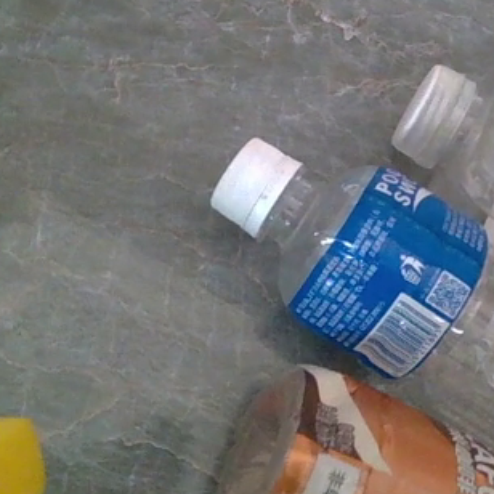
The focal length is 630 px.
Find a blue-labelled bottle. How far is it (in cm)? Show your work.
Position in the image: (392, 273)
Edge pixels: (383, 373), (480, 226)
Span in pixels = √((480 - 383)² + (373 - 226)²) = 176 px
True span ≈ 5.9 cm
Depth = focal length · true span / span in pixels = 630 · 5.9 / 176 = 21.1 cm
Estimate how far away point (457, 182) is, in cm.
23.6
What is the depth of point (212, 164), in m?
0.259
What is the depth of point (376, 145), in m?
0.284
